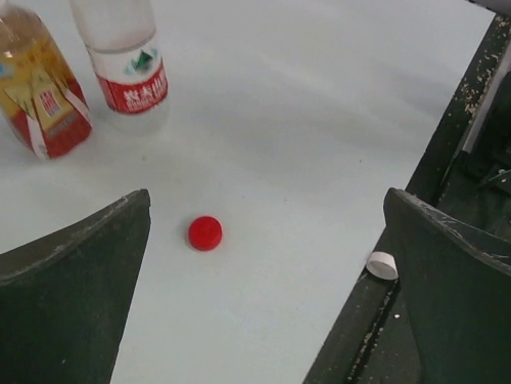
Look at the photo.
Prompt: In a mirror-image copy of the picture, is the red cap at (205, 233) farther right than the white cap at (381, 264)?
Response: Yes.

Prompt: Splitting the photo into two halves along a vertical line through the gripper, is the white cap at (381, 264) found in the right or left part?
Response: Right.

